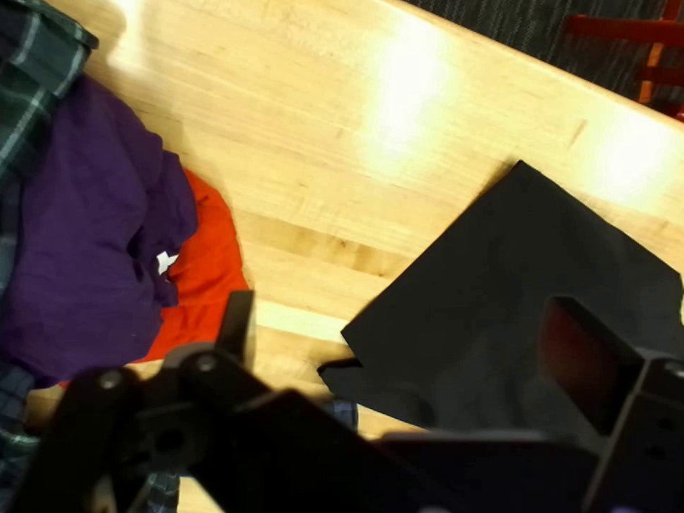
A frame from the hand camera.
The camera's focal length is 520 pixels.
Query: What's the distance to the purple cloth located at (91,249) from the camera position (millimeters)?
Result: 300 millimetres
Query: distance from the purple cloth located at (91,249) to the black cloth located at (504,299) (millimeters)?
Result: 358 millimetres
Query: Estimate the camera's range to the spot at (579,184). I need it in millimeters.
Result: 465 millimetres
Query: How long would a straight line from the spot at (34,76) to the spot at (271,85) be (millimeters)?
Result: 153 millimetres
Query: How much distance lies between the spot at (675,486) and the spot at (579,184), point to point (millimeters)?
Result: 427 millimetres
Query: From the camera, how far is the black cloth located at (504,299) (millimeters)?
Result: 495 millimetres
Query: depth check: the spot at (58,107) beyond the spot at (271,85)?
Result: no
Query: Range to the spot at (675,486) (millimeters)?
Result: 78 millimetres
